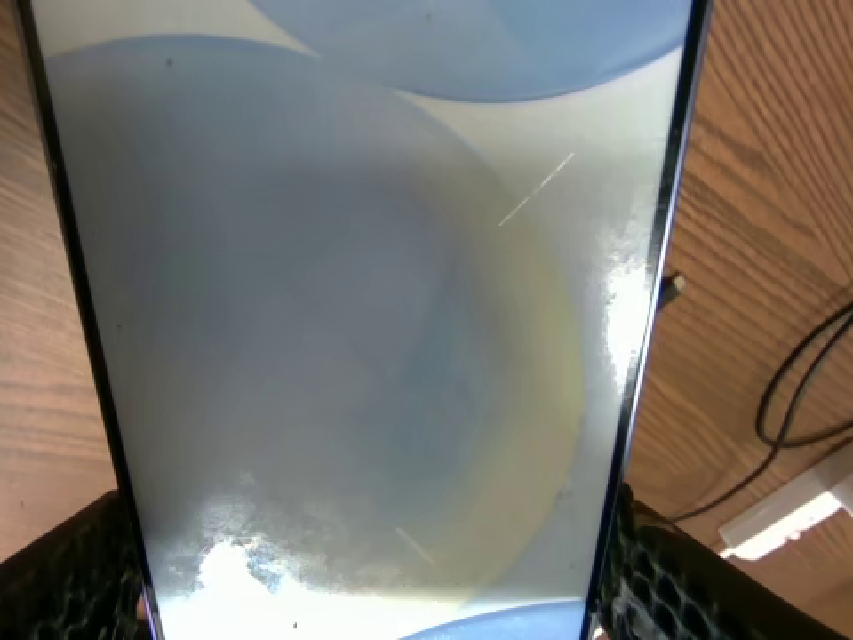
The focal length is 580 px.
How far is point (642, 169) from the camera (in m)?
0.067
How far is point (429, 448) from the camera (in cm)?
8.2
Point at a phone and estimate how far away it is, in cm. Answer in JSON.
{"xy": [365, 176], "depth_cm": 6.7}
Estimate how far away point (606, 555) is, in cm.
9.4
